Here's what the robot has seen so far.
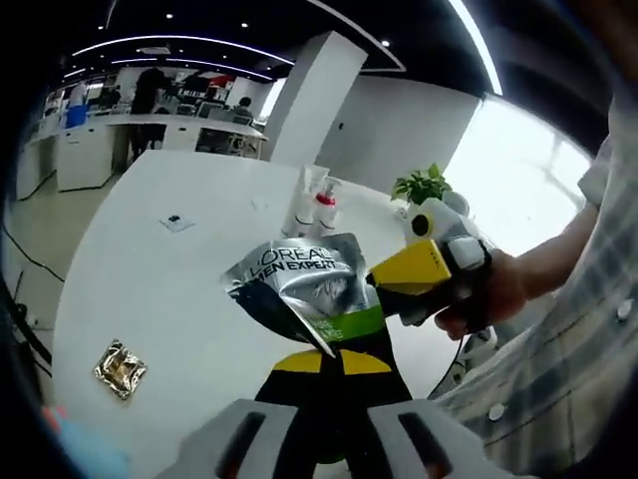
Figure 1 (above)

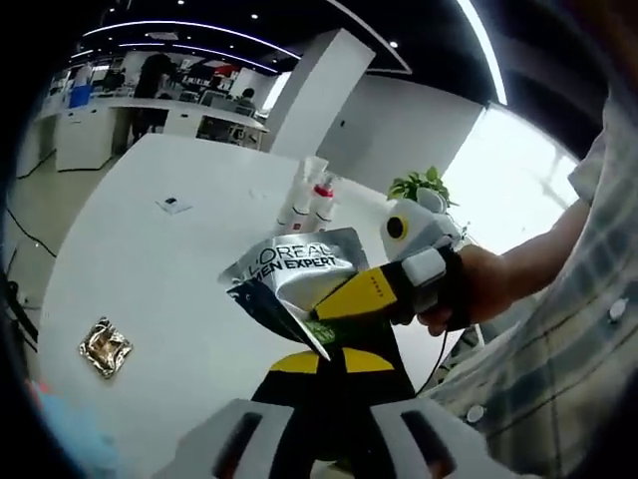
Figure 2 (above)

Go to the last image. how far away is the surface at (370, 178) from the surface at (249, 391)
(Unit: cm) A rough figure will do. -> 309 cm
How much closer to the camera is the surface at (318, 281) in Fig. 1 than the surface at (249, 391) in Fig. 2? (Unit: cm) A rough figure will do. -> 6 cm
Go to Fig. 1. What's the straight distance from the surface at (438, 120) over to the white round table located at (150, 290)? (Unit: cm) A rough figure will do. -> 311 cm
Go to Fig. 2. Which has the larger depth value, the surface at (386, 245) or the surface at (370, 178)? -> the surface at (370, 178)
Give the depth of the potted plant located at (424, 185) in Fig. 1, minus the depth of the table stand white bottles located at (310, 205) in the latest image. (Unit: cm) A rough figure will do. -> 57 cm
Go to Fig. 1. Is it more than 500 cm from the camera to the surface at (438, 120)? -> no
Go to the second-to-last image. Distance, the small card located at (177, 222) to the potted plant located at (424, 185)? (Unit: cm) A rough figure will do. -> 108 cm
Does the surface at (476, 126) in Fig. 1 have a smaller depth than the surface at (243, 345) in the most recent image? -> no
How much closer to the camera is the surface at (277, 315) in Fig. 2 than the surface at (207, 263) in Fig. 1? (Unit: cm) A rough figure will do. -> 21 cm
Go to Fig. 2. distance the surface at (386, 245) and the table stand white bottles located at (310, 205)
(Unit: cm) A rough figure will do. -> 24 cm
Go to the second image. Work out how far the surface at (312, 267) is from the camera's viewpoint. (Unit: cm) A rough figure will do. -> 13 cm
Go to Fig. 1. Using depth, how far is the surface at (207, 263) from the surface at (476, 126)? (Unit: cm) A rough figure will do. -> 294 cm
